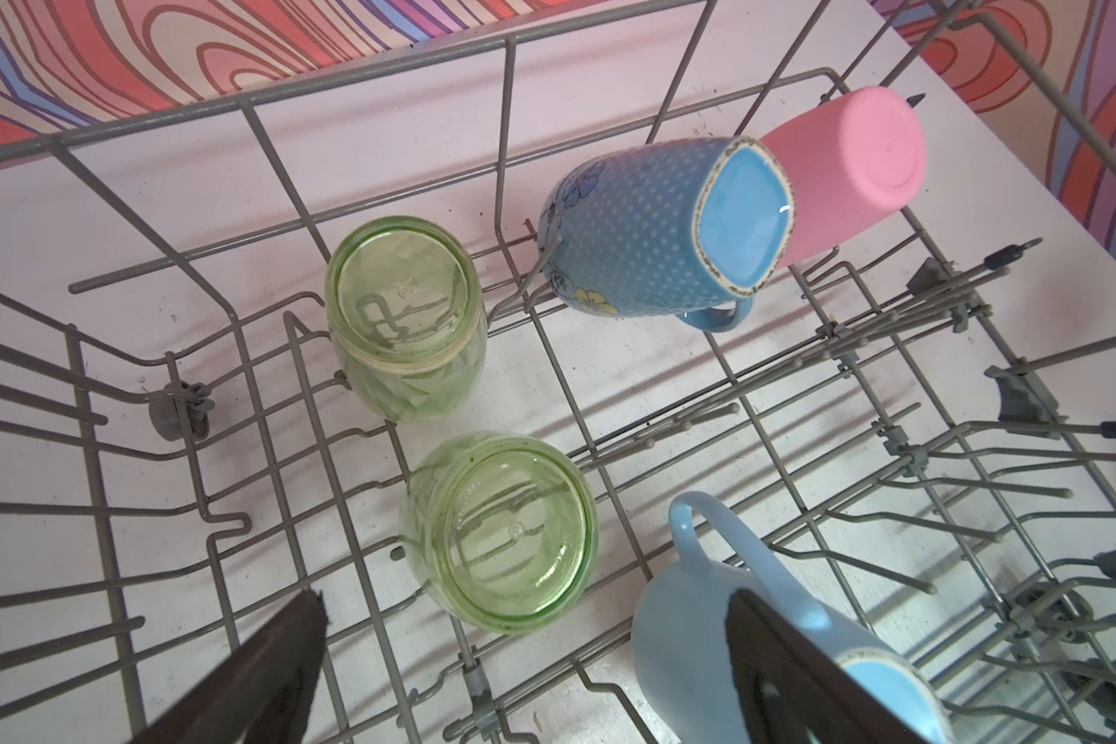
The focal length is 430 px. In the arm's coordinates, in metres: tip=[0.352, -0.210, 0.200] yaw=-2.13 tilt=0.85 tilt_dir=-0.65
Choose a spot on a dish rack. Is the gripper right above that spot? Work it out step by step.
Dish rack: at (1020, 661)
Going straight down, the gripper lands at: (504, 599)
Gap right in the picture ≈ 0.333 m
Gap up in the picture ≈ -0.046 m
Picture right, in the arm's axes = (cos(yaw), sin(yaw)) = (cos(-2.13), sin(-2.13)) = (-0.531, -0.848)
Picture up, in the arm's axes = (-sin(yaw), cos(yaw)) = (0.848, -0.531)
Move = gap right × picture right + gap up × picture up = 0.333 × (-0.531, -0.848) + (-0.046) × (0.848, -0.531) = (-0.216, -0.258) m
Goal = tip + move = (0.352, -0.210) + (-0.216, -0.258) = (0.136, -0.468) m
Length of the move = √((-0.216)² + (-0.258)²) = 0.336 m
Lined up (within 0.02 m)? 0.336 ≥ 0.02, so no
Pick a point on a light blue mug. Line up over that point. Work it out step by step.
Light blue mug: at (668, 221)
Going straight down, the gripper lands at: (504, 599)
Gap right in the picture ≈ 0.057 m
Gap up in the picture ≈ 0.122 m
Picture right, in the arm's axes = (cos(yaw), sin(yaw)) = (cos(-2.13), sin(-2.13)) = (-0.531, -0.848)
Picture up, in the arm's axes = (-sin(yaw), cos(yaw)) = (0.848, -0.531)
Move = gap right × picture right + gap up × picture up = 0.057 × (-0.531, -0.848) + 0.122 × (0.848, -0.531) = (0.073, -0.113) m
Goal = tip + move = (0.352, -0.210) + (0.073, -0.113) = (0.425, -0.323) m
Length of the move = √(0.073² + (-0.113)²) = 0.135 m
Lined up before moving (within 0.02 m)? 0.135 ≥ 0.02, so no
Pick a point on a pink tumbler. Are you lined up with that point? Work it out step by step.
Pink tumbler: at (850, 149)
Going straight down, the gripper lands at: (504, 599)
Gap right in the picture ≈ 0.162 m
Gap up in the picture ≈ 0.182 m
Picture right, in the arm's axes = (cos(yaw), sin(yaw)) = (cos(-2.13), sin(-2.13)) = (-0.531, -0.848)
Picture up, in the arm's axes = (-sin(yaw), cos(yaw)) = (0.848, -0.531)
Move = gap right × picture right + gap up × picture up = 0.162 × (-0.531, -0.848) + 0.182 × (0.848, -0.531) = (0.068, -0.234) m
Goal = tip + move = (0.352, -0.210) + (0.068, -0.234) = (0.420, -0.444) m
Length of the move = √(0.068² + (-0.234)²) = 0.244 m
Lined up (within 0.02 m)? 0.244 ≥ 0.02, so no
